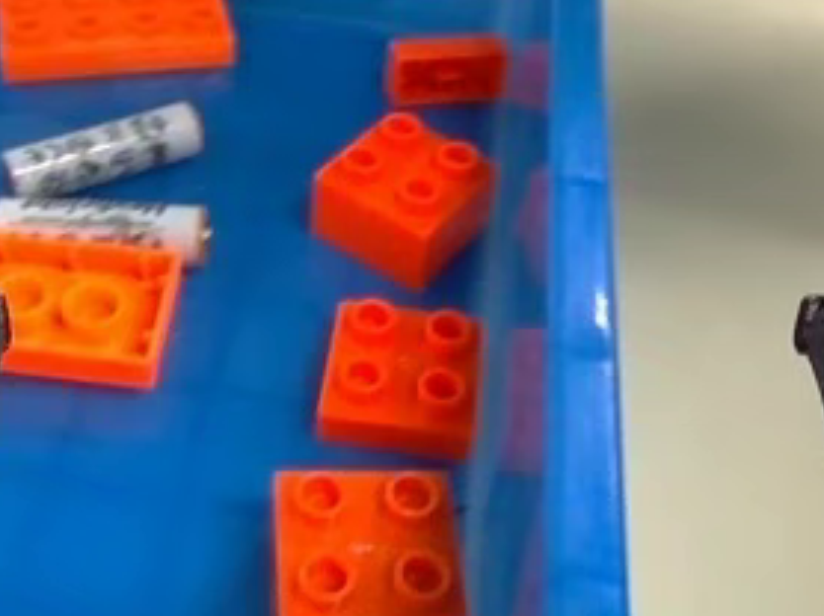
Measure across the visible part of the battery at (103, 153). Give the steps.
Real size ≈ 4.5 cm
Opposite edges: (11, 179), (199, 126)
Size in pixels = √((199 - 11)² + (179 - 126)²) = 195 px
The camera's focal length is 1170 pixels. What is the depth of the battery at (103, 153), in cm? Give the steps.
Depth = focal length × real size / size in pixels = 1170 × 4.5 / 195 = 27.0 cm
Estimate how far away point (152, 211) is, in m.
0.248
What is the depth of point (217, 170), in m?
0.278
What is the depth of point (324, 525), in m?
0.188
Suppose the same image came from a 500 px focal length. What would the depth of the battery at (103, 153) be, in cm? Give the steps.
Depth = focal length × real size / size in pixels = 500 × 4.5 / 195 = 11.5 cm
